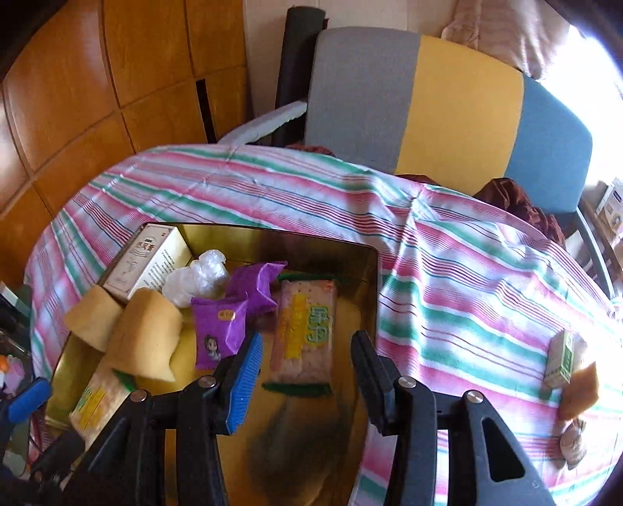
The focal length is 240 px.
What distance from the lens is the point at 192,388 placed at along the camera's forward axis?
0.233ft

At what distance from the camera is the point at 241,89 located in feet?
3.152

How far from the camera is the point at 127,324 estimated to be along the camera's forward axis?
158 millimetres

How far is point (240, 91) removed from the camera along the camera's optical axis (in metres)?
0.967

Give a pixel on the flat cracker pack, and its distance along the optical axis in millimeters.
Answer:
(306,334), 185 millimeters

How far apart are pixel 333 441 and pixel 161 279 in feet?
0.737

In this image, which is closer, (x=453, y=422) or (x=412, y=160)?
(x=453, y=422)

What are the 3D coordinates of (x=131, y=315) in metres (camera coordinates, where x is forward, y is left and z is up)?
(0.163, 0.150, -0.037)

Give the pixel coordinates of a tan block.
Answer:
(579, 389)

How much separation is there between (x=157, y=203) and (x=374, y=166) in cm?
72.0

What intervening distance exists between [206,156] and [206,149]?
0.028 meters

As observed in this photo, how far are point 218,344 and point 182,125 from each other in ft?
3.424

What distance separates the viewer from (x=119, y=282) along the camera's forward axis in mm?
186

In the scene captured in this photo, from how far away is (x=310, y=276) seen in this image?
0.223 metres

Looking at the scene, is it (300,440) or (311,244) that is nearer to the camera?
(300,440)

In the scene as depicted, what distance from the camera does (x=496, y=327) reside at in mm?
200

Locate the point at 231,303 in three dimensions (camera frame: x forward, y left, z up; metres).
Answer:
(0.188, 0.061, -0.026)

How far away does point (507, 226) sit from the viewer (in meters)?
0.281

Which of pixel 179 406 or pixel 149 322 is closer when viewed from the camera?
pixel 179 406
